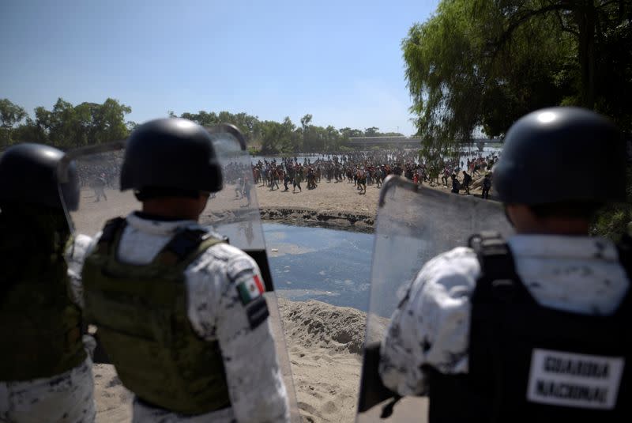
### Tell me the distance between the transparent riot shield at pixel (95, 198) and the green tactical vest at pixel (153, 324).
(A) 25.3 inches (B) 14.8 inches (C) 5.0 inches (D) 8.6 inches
(B)

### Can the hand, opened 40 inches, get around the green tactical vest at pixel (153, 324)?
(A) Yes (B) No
(A)

